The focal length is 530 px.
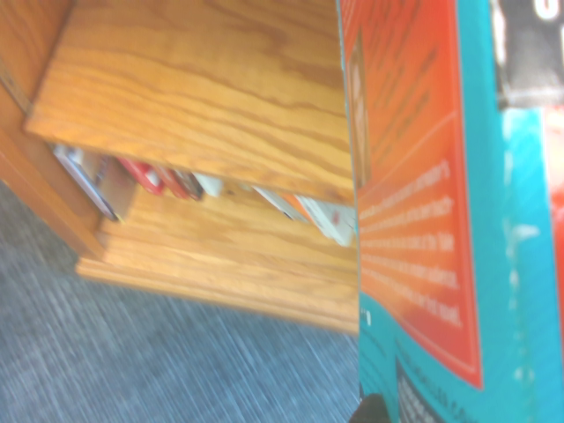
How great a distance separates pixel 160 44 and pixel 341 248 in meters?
0.495

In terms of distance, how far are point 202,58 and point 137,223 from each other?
400 mm

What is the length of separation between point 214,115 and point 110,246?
0.414 m

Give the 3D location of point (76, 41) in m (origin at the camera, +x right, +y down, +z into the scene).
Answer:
(-0.240, -0.198, 0.625)

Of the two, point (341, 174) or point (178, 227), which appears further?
point (178, 227)

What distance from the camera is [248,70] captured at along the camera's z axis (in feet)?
2.089

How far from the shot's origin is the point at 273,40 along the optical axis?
65.0 cm

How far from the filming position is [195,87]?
0.625 metres

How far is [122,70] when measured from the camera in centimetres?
62.2

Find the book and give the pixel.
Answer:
(441, 220)

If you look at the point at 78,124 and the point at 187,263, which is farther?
the point at 187,263

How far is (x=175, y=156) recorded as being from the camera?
0.608 metres

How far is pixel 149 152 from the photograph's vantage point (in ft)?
1.989

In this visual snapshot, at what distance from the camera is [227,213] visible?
96.7 cm

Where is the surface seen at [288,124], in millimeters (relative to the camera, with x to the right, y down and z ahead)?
(6, -103, 626)

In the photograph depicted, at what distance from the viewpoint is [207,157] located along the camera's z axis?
61.0cm

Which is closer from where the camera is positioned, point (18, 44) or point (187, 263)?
point (18, 44)

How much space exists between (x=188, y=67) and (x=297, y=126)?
5.75 inches
